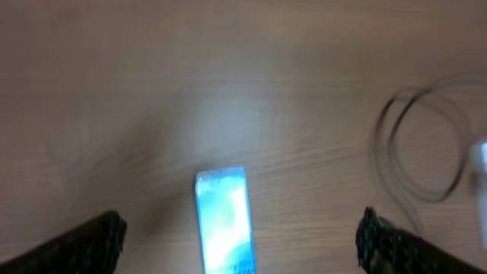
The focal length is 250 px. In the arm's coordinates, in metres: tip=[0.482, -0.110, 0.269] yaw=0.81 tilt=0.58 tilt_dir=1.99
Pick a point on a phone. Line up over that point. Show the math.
Phone: at (221, 186)
Going straight down, the gripper lands at: (197, 174)
Error right in the image ~ 0.034 m
Error up in the image ~ -0.016 m
Image right, in the arm's axes = (cos(yaw), sin(yaw)) = (cos(0.81), sin(0.81)) = (0.689, 0.724)
Image up, in the arm's axes = (-sin(yaw), cos(yaw)) = (-0.724, 0.689)
Move = error right * image right + error up * image up = 0.034 * (0.689, 0.724) + (-0.016) * (-0.724, 0.689) = (0.035, 0.014) m
Goal = tip + move = (0.482, -0.110) + (0.035, 0.014) = (0.517, -0.096) m
Length of the move = sqrt(0.035**2 + 0.014**2) = 0.038 m
Lined up before the move (within 0.02 m)? 0.038 >= 0.02, so no
